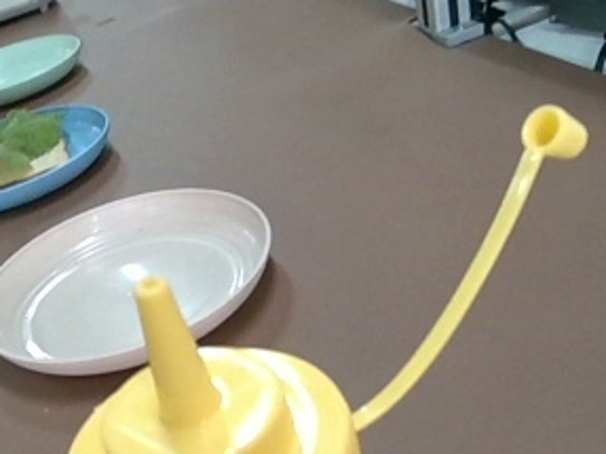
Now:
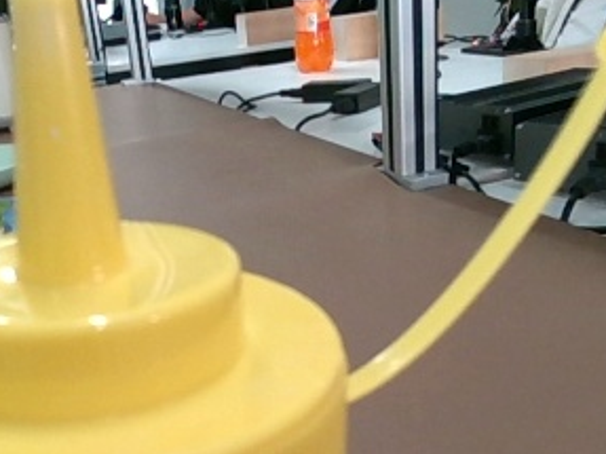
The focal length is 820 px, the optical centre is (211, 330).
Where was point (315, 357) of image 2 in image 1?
[355, 441]
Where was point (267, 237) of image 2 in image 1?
[307, 119]
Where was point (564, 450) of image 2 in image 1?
[585, 327]
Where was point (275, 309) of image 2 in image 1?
[329, 402]
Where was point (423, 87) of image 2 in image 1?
out of view
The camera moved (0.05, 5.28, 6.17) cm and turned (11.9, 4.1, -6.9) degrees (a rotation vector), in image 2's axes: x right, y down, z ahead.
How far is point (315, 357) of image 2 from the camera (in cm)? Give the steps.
Match in image 1: (355, 441)
Lens distortion: small
Without the rotation = (355, 441) rotated by (-11.9, -4.1, 6.9) degrees = (276, 634)
Disparity in y = 634 - 357 = 277 px
Pixels from centre = 634 - 330 = 304 px
Depth = (focal length × move down - pixels from centre × move ahead) / disparity = (820 × 5.28 - 304 × 6.17) / 277 = (4329.6 - 1875.68) / 277 = 2453.92 / 277 = 8.9 cm
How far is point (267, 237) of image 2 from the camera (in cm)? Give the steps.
Match in image 1: (307, 119)
Lens distortion: small
Without the rotation = (307, 119) rotated by (-11.9, -4.1, 6.9) degrees = (260, 303)
Disparity in y = 303 - 237 = 66 px
Pixels from centre = 303 - 330 = -27 px
Depth = (focal length × move down - pixels from centre × move ahead) / disparity = (820 × 5.28 - (-27) × 6.17) / 66 = (4329.6 - (-166.59)) / 66 = 4496.19 / 66 = 68.1 cm
